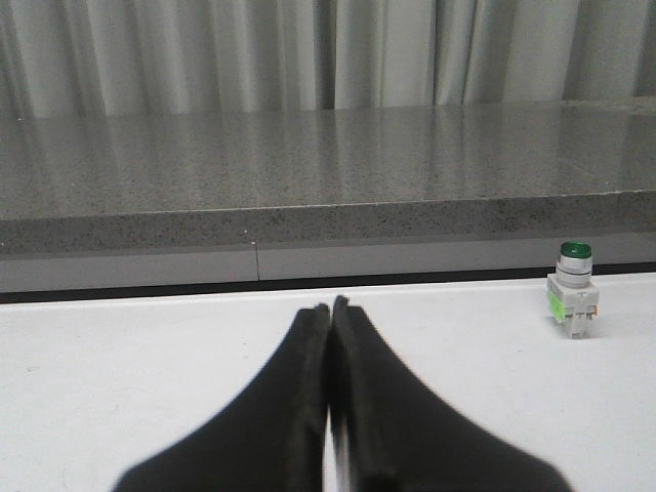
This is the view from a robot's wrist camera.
### nearer the camera? point 563,321 or point 452,243
Point 563,321.

### How far into the scene is point 371,269, counting from the camera?
22.0 inches.

### Along the viewing direction, how far away is point 528,334?
17.8 inches.

### Of point 604,256 and point 221,57, which lies nearer to the camera?
Point 604,256.

### Can you tell how far point 166,442 is from the camera?
13.8 inches.

### Based on this photo, what's the distance between point 166,442 and point 452,243?
13.2 inches.

